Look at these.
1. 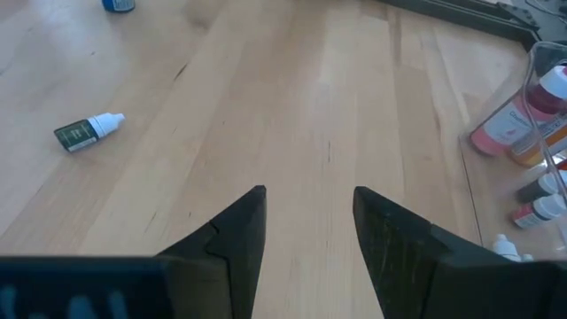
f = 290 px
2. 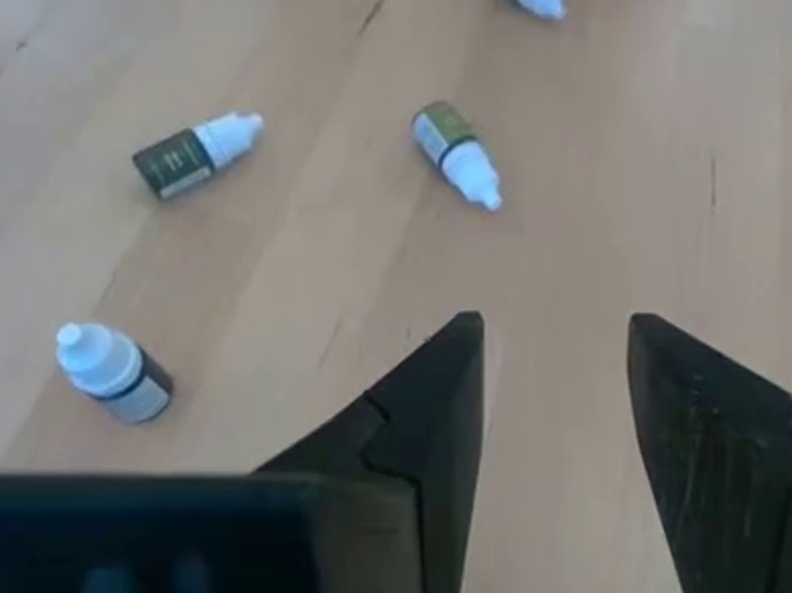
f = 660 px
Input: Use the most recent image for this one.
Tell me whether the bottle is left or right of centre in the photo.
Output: Left
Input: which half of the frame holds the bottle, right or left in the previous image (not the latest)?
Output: Left
